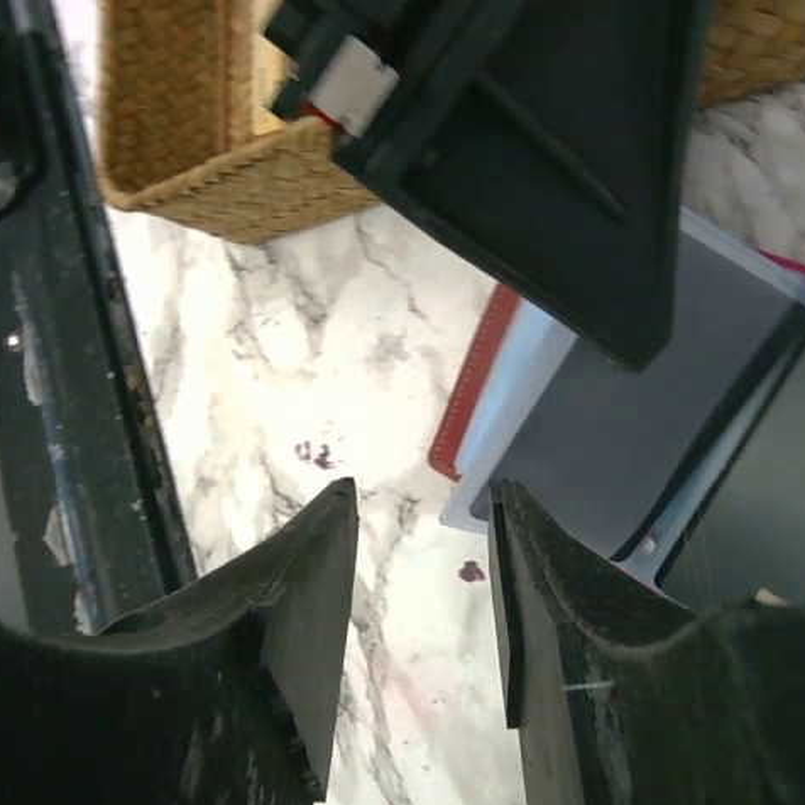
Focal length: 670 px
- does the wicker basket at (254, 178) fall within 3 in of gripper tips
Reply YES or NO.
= NO.
